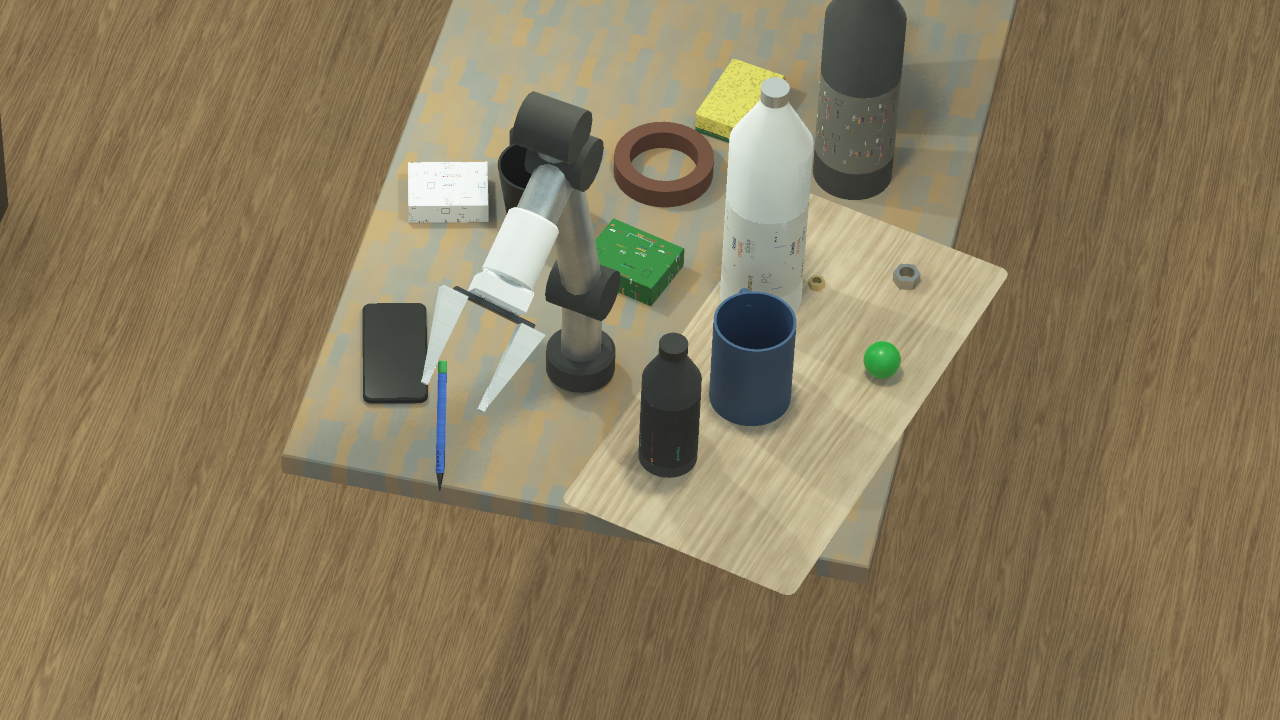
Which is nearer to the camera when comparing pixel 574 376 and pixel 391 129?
pixel 574 376

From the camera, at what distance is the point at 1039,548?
615.0 centimetres

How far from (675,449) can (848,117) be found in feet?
1.519

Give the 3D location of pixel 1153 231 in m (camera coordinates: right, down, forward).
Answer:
(0.679, -0.170, 6.537)

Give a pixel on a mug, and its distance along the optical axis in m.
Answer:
(752, 358), 5.121 m

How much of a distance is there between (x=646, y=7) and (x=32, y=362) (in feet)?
3.653

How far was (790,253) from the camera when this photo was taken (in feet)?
17.153

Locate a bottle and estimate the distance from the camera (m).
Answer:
(670, 410), 5.068 m

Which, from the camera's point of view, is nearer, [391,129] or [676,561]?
[676,561]

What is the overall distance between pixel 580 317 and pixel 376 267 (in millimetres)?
294

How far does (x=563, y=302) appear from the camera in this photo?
5.139 m

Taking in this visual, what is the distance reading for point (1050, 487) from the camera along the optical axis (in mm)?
6220

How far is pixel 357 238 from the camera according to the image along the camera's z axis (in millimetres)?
6483

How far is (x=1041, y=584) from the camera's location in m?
6.110

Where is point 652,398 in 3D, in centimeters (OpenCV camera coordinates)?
(1.3, 3.9, 506.5)

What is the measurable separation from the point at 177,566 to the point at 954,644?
96.0cm

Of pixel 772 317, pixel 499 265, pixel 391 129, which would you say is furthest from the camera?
pixel 391 129

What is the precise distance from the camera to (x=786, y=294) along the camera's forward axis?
5.273m

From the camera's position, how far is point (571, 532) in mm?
6145
